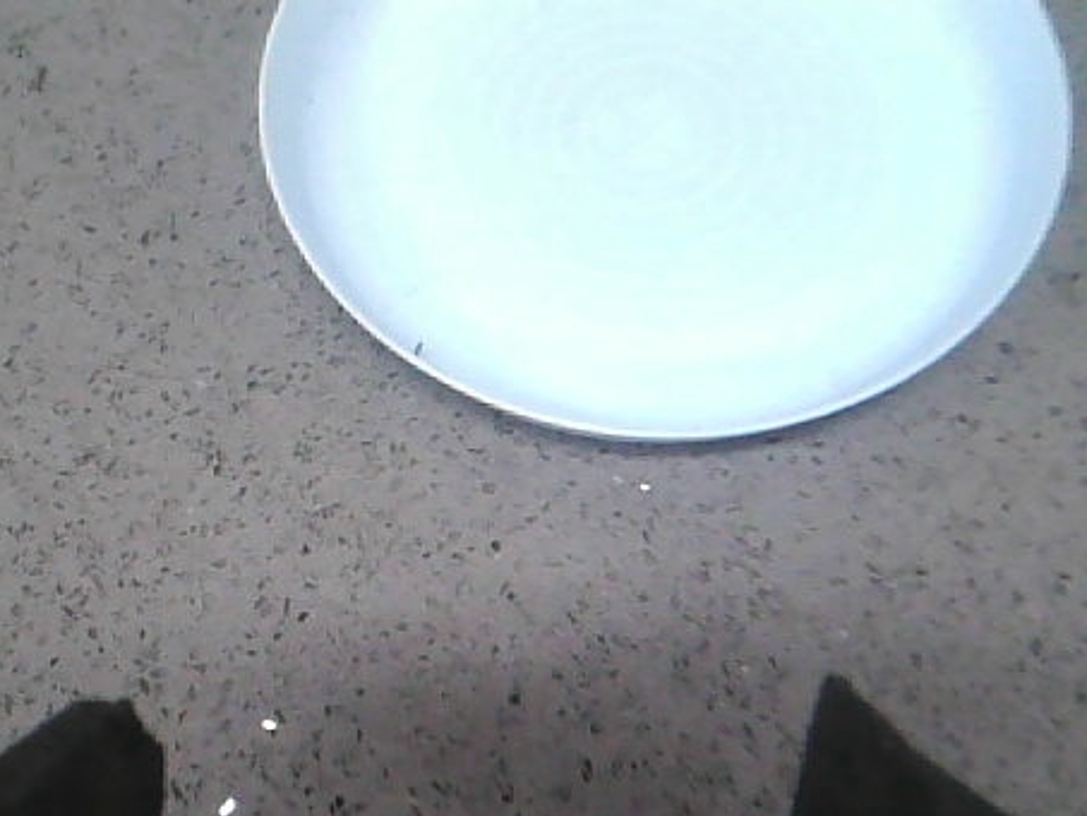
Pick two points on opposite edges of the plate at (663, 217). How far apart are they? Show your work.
Real size ~ 16.6 cm
Edges: (286, 220), (1049, 220)
Size in the image = 1049 - 286 = 763 px
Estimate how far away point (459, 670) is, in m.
0.24
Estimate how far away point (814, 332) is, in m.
0.27
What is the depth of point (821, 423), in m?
0.26
